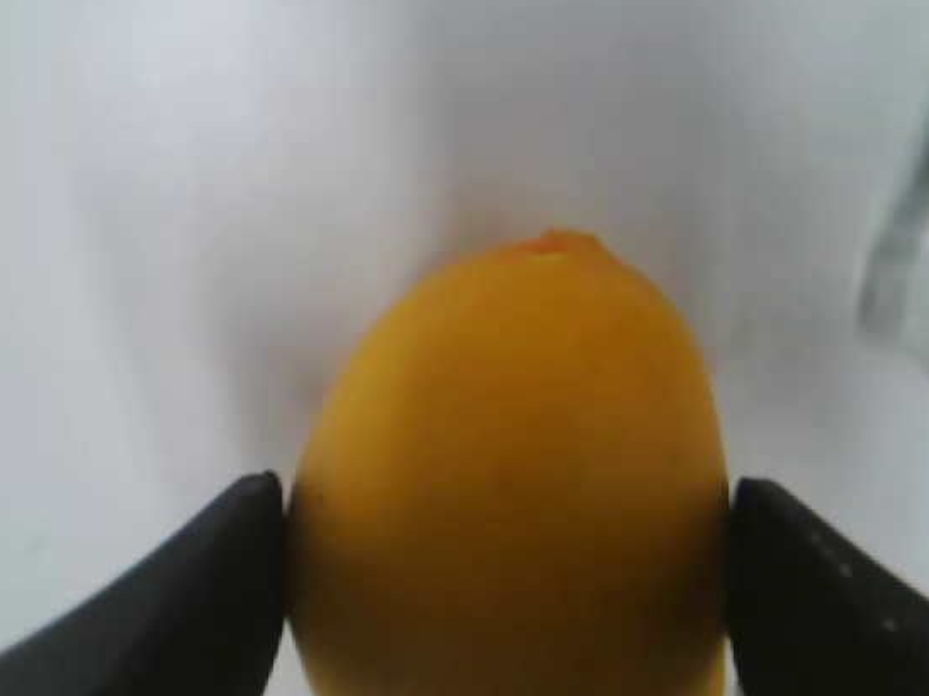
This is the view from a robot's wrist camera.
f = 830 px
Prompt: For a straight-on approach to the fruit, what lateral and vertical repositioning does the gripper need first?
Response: Right: 0.0 centimeters / up: 1.9 centimeters

